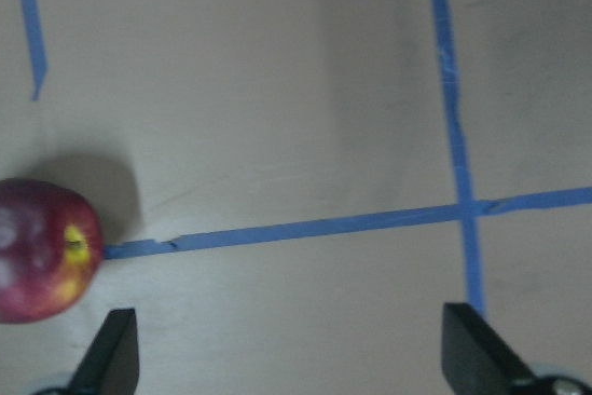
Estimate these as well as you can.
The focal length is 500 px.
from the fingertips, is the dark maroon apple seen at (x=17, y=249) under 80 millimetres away no
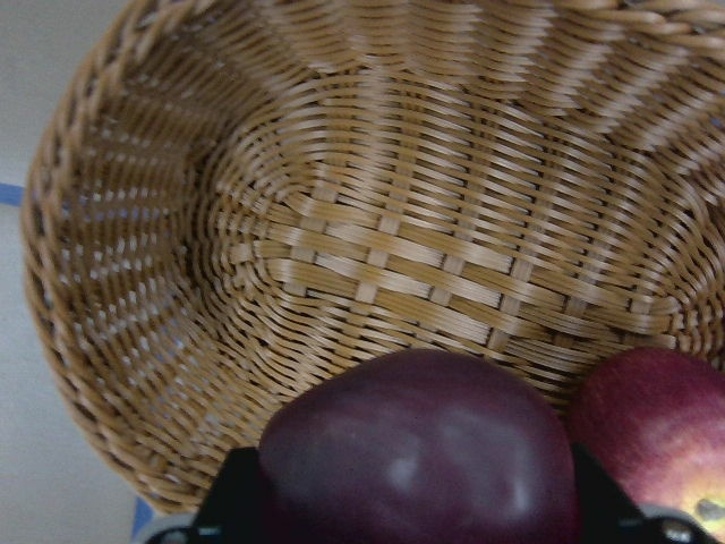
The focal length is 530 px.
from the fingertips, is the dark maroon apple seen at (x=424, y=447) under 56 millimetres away yes
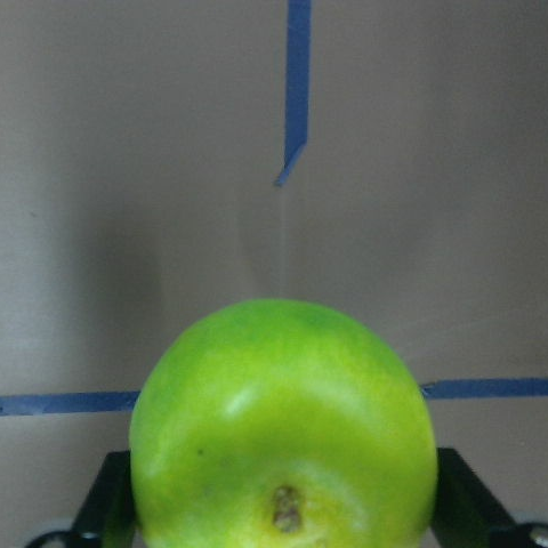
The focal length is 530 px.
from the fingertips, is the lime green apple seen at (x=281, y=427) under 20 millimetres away no
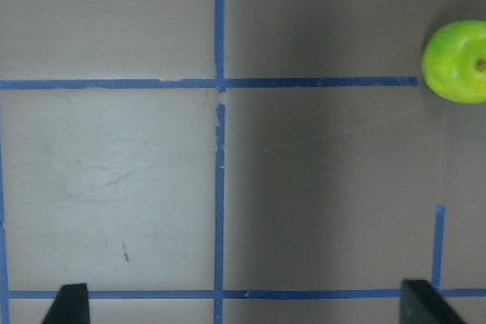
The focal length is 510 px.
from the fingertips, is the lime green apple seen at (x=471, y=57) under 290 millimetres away no
